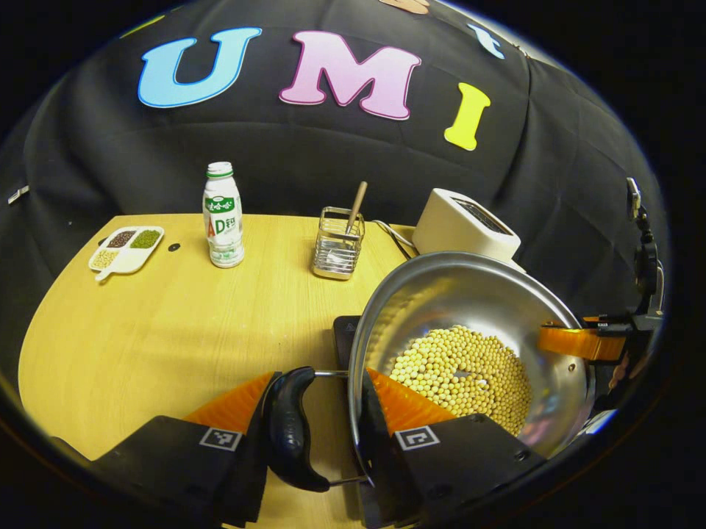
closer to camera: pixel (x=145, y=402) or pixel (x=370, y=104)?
pixel (x=145, y=402)
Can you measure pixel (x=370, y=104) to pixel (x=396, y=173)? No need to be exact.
~252 mm
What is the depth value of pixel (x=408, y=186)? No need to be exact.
~700 mm
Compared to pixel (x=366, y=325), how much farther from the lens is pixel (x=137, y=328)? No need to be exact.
~93 mm
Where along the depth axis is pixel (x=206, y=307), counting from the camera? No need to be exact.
~296 mm
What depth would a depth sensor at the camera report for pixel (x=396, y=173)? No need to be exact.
~661 mm
